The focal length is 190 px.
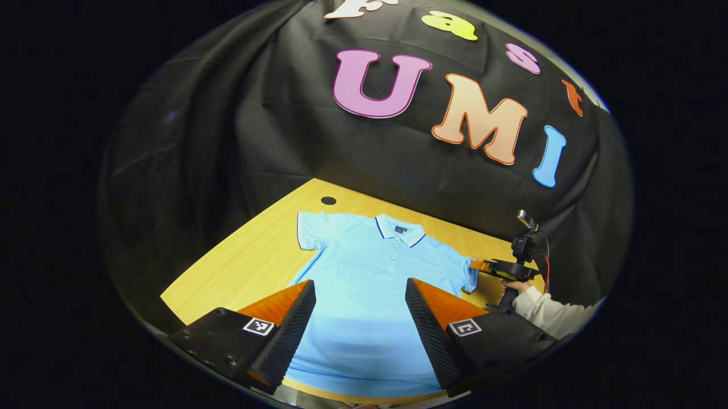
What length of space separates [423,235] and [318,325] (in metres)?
0.399

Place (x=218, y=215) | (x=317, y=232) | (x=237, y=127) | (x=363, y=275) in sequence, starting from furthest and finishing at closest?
1. (x=218, y=215)
2. (x=237, y=127)
3. (x=317, y=232)
4. (x=363, y=275)

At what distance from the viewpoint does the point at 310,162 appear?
2.193 ft

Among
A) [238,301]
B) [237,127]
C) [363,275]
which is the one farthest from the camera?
[237,127]

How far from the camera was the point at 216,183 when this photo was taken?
0.610m

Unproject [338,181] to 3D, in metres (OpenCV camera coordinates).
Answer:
(-0.102, -0.121, 0.687)

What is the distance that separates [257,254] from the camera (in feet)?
1.114

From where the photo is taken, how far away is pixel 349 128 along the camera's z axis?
0.560m

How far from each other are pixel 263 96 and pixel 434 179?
769mm

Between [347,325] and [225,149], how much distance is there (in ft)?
2.810

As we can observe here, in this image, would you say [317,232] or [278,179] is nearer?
[317,232]

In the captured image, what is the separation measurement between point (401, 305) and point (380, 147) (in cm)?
52.2

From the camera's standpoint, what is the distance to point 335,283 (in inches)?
13.07

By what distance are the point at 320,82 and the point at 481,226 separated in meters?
0.857

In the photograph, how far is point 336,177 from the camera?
2.227ft

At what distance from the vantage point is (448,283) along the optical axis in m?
0.378

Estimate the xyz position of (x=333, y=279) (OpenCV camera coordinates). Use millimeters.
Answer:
(-63, 161, 339)

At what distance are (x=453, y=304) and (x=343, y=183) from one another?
0.634 metres

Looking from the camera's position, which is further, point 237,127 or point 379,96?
point 237,127

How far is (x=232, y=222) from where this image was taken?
2.490ft

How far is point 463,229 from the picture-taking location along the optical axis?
605 millimetres

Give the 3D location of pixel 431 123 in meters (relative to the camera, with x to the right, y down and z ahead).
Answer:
(0.210, -0.304, 0.483)

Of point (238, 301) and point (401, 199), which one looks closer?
point (238, 301)
